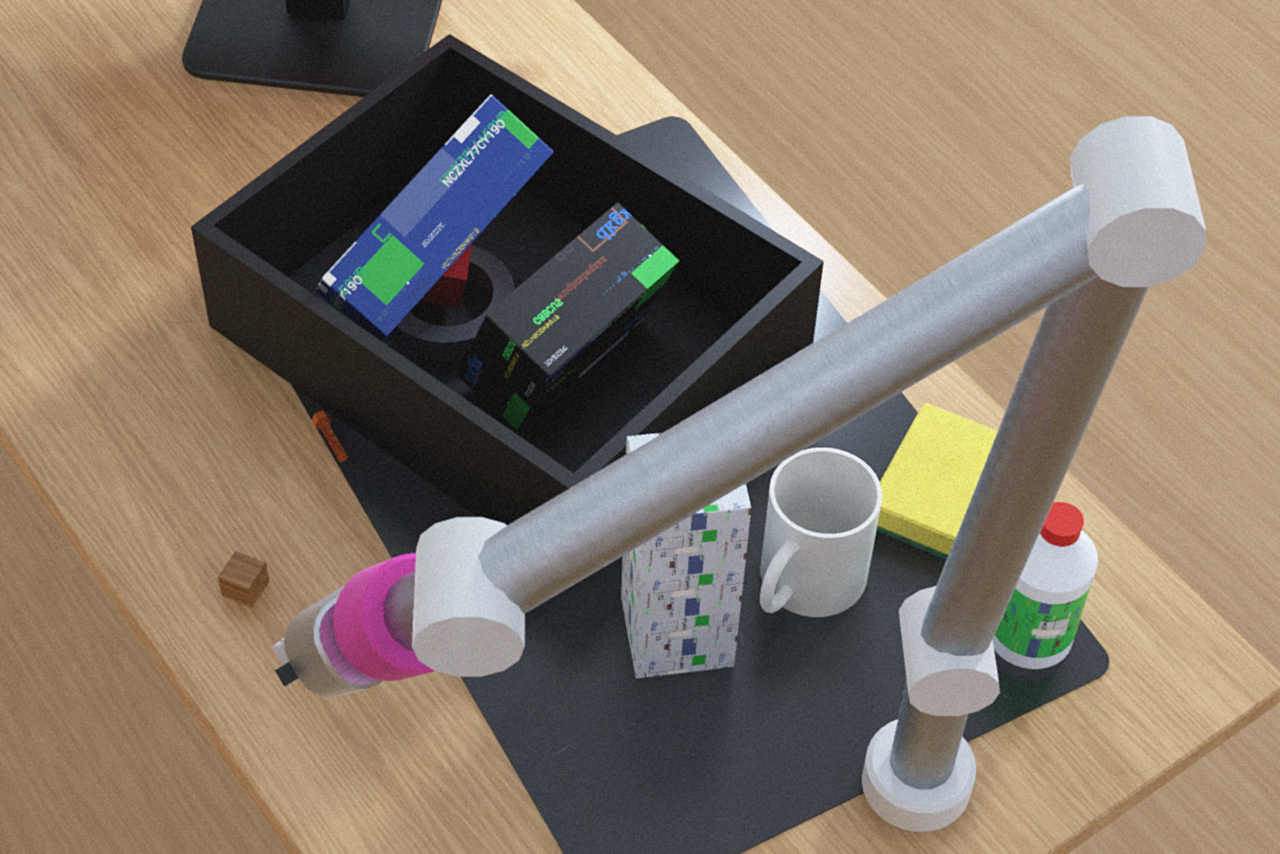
the bolt seen at (324,425) camera range ... 181 centimeters.
the spot at (1231,599)–the box seen at (566,317) distance ... 130 centimeters.
far object the spot at (1150,265) vs the cube seen at (243,579) ... The cube seen at (243,579).
